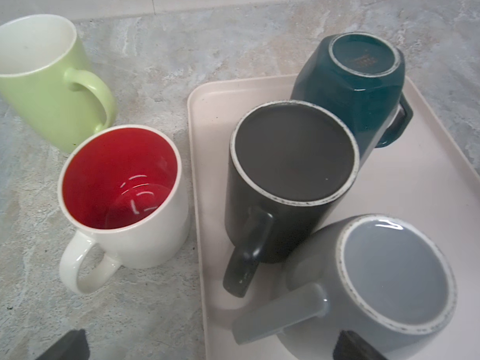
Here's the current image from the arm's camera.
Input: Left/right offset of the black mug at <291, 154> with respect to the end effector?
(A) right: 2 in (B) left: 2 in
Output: (A)
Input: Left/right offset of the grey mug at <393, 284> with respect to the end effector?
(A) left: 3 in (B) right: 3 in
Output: (B)
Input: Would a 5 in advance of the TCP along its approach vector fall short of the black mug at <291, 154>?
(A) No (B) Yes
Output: (A)
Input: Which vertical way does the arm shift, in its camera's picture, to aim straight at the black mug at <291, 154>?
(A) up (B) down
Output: (A)
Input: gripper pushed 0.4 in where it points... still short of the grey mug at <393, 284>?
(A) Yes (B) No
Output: (A)
